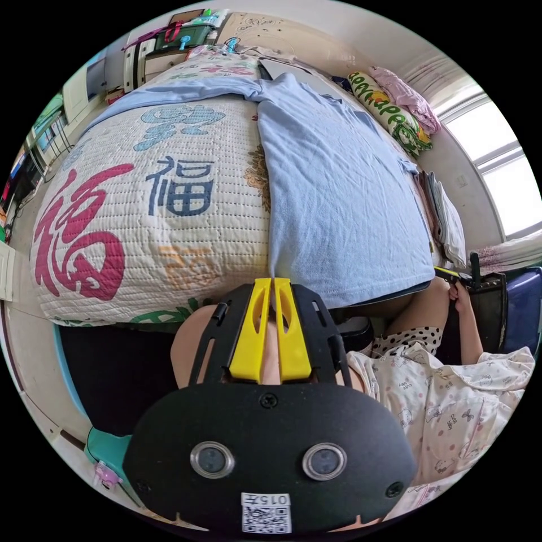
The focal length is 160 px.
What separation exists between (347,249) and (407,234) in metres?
0.393

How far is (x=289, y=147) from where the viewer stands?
316 millimetres

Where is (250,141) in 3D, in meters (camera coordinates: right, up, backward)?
(-0.055, 0.342, -0.312)

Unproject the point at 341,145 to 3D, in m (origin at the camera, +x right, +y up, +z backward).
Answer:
(0.236, 0.449, -0.403)

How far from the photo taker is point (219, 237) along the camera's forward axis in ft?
0.810

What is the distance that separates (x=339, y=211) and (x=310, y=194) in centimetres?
8.1

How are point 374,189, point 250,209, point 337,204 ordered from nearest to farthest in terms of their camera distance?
1. point 250,209
2. point 337,204
3. point 374,189

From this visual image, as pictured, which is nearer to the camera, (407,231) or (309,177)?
(309,177)

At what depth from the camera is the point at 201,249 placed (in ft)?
0.788

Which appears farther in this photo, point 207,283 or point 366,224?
point 366,224

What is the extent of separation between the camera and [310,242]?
0.287 m

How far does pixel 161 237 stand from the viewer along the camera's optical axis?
8.37 inches

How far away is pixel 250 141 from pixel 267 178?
0.465ft

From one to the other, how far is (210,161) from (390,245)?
20.13 inches

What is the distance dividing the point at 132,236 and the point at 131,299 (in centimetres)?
13.2

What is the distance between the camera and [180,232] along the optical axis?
22.8 cm

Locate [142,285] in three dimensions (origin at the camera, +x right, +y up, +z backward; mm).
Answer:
(-234, -15, -228)

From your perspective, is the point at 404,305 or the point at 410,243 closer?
the point at 410,243

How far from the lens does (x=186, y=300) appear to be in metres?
0.316

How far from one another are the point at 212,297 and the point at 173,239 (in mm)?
167

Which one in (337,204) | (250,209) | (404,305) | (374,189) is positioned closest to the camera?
(250,209)

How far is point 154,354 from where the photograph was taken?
0.329 meters

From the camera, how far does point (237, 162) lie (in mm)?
281
